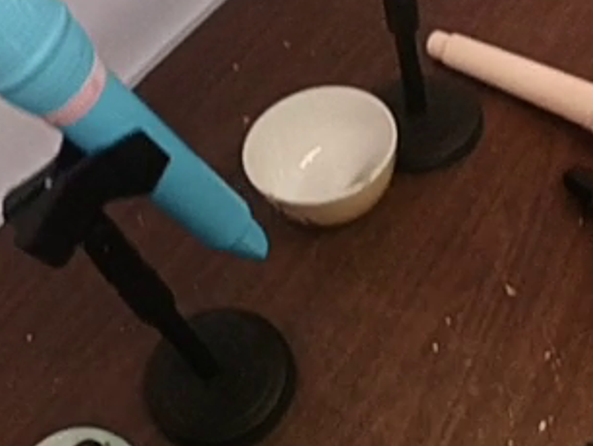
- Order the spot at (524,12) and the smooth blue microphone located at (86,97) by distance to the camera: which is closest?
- The smooth blue microphone located at (86,97)
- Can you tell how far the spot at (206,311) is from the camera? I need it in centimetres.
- 47.5 cm
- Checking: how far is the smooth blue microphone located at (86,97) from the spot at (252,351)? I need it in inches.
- 9.7 in
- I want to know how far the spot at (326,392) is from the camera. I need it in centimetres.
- 43.1 cm
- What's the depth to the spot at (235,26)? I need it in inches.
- 28.2 in
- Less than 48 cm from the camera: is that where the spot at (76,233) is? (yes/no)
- Yes
